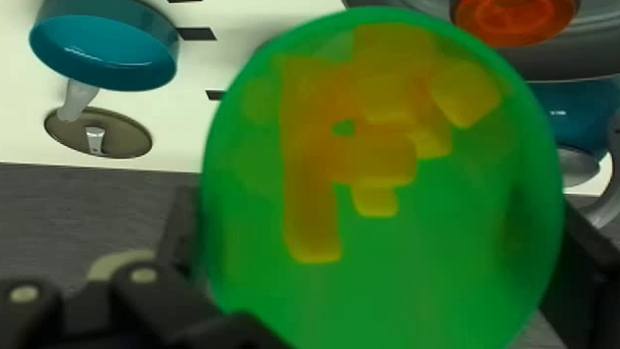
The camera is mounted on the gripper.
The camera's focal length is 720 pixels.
Distance of the round orange-red disc at <516, 11> from camera < 100 cm?

yes

Compute the depth of the point at <603, 305> in camera coordinates. A rough figure will do.

13 cm

Could you work out the distance between the point at <172, 155> and the round orange-red disc at <516, 11>? A rough figure will do.

42 cm

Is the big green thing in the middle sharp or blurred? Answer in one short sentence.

The big green thing looks blurred.

does the point at <298, 151> exceed 8 cm in distance from the camera

yes

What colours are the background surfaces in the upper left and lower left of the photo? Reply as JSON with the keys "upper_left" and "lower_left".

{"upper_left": "white", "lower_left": "dark grey"}

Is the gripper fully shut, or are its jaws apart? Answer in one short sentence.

The gripper's jaws are apart, with a round object between them.

